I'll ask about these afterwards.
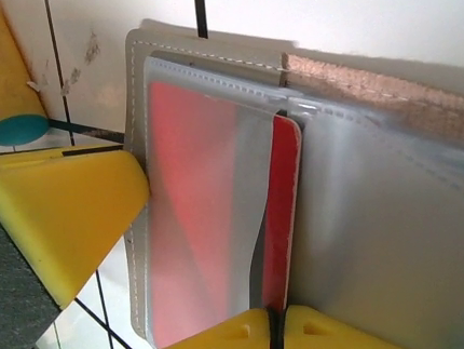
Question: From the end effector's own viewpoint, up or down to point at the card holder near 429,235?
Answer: up

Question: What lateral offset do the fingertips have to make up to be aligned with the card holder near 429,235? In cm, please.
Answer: 2.4 right

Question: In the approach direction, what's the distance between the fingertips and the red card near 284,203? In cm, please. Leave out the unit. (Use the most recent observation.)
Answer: 0.8

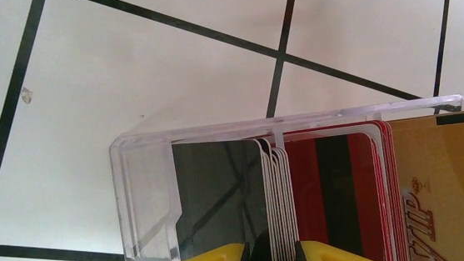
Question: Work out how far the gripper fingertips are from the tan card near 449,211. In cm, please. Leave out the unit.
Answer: 6.5

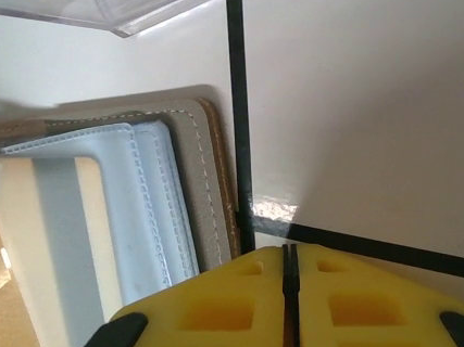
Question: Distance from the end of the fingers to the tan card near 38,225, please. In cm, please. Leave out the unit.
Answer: 7.3

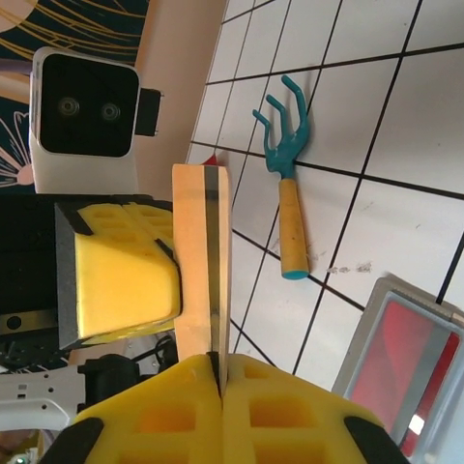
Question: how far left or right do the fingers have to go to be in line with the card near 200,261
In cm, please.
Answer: 0.6 left

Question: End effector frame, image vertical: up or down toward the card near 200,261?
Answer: up

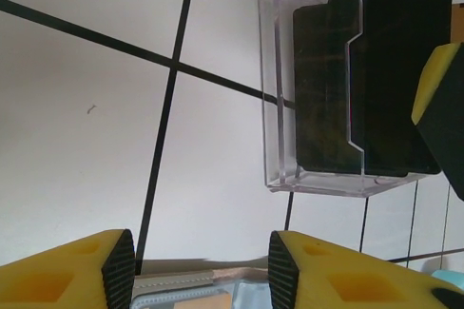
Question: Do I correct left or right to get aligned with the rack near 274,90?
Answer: right

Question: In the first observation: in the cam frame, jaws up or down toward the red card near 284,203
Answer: up

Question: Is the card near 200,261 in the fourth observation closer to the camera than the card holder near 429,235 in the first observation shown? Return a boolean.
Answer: False

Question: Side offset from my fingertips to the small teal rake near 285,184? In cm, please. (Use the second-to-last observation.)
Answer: 6.9 right

